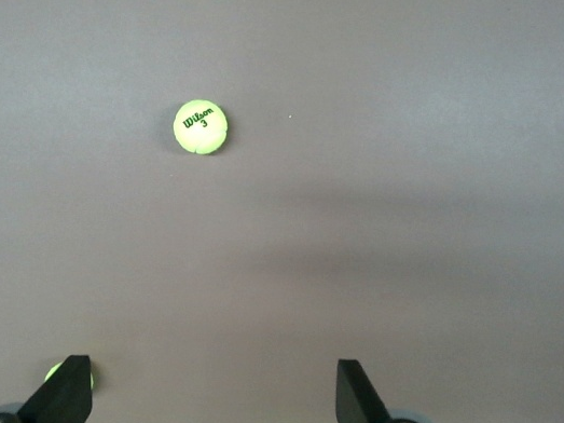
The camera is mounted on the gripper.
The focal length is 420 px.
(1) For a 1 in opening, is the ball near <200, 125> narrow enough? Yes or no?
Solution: No
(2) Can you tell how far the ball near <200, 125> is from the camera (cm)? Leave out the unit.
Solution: 51.5
